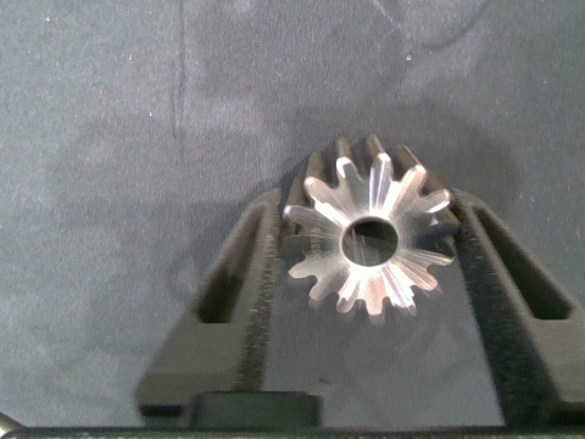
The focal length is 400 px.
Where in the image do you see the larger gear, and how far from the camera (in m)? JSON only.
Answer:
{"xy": [368, 239], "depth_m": 0.110}

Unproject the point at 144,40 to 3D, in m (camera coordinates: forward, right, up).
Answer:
(0.123, -0.044, 0.054)

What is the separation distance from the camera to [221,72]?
0.124 m

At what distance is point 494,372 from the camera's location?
85 mm

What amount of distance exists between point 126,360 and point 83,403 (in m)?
0.035

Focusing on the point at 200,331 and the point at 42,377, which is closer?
the point at 200,331

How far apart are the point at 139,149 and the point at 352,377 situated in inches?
4.93

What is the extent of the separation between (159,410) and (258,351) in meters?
0.022

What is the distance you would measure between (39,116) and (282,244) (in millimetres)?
92

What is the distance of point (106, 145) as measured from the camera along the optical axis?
137 millimetres

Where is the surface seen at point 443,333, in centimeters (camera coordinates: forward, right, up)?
(15.8, 6.2, -4.7)

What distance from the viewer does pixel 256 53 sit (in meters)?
0.121

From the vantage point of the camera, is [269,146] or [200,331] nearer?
[200,331]

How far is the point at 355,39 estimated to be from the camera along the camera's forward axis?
11.7 cm

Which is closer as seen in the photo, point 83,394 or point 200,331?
point 200,331

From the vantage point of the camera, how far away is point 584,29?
0.110 m

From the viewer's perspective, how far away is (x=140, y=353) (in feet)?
0.567

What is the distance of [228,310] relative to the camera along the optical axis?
8.9cm
